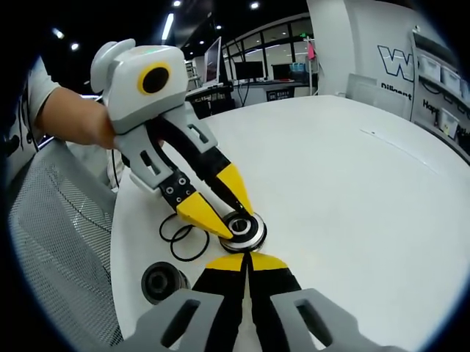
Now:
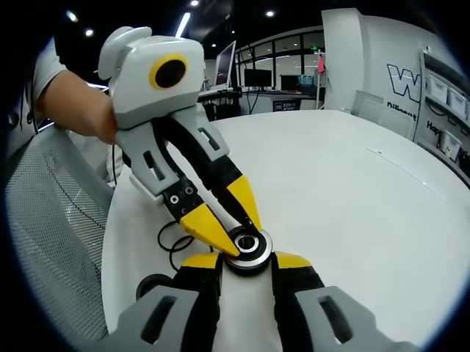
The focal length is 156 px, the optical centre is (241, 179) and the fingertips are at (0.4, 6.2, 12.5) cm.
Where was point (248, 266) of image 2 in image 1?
[241, 248]
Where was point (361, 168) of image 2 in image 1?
[354, 149]
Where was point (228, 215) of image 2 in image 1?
[221, 201]
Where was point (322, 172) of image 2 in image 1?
[313, 156]
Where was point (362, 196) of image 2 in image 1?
[354, 177]
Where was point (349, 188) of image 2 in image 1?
[341, 170]
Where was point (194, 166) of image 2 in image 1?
[187, 160]
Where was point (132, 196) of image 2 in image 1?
[134, 195]
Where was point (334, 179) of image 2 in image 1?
[325, 162]
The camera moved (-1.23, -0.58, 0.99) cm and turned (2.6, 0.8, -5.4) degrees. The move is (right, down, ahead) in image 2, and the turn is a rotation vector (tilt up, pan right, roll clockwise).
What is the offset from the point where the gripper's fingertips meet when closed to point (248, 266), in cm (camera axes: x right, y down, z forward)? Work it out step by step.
Same point in image 1: (241, 248)
Lens distortion: too large to triangulate
Depth by eye ≈ 10.3 cm
Right of the camera ≈ 0.5 cm
Down from the camera ≈ 6.5 cm
Offset = (right, down, depth) − fingertips = (0.5, 6.5, 10.3) − (0.4, 6.2, 12.5) = (0.1, 0.3, -2.2) cm
Between the fingers? yes
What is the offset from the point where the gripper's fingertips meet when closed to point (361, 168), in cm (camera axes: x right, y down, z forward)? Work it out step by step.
Same point in image 1: (354, 149)
Lens distortion: too large to triangulate
Depth by eye ≈ 23.4 cm
Right of the camera ≈ 23.1 cm
Down from the camera ≈ -2.3 cm
Offset = (right, down, depth) − fingertips = (23.1, -2.3, 23.4) − (0.4, 6.2, 12.5) = (22.7, -8.5, 10.9) cm
Between the fingers? no
